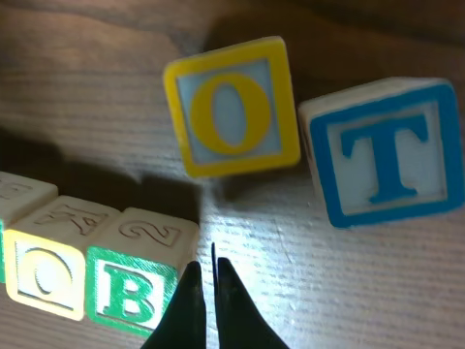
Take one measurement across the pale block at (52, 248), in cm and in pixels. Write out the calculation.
True size ≈ 4.1 cm
Opposite edges: (33, 305), (71, 197)
Size in the image = √((71 - 33)² + (305 - 197)²) = 114 px
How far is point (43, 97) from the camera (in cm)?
12.0
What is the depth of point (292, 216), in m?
0.112
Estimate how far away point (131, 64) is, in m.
0.109
